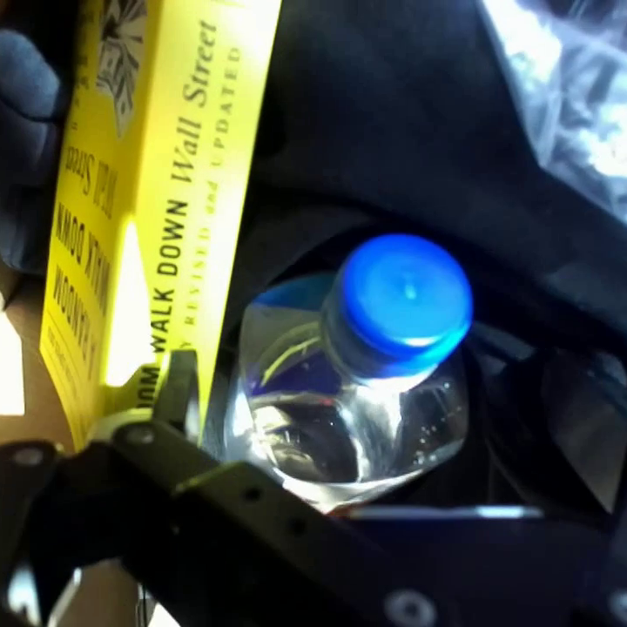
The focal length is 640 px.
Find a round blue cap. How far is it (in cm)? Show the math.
Position in the image: (405, 303)
Edges: (362, 245), (450, 353)
Span in pixels = sqrt((450 - 362)^2 + (353 - 245)^2) = 139 px
Real span: about 3.2 cm
Distance = focal length * real span / span in pixels = 640 * 3.2 / 139 = 14.7 cm
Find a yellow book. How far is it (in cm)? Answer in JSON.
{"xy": [172, 53], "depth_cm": 15.2}
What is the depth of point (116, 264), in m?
0.171
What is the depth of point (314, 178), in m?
0.162
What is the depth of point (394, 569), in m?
0.074
